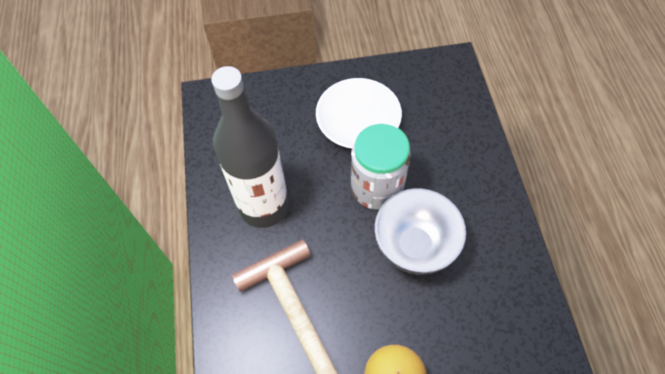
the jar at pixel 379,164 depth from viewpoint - 725 mm
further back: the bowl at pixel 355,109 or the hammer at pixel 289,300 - The bowl
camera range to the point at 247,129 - 625 mm
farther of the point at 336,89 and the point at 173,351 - The point at 173,351
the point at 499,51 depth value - 2049 mm
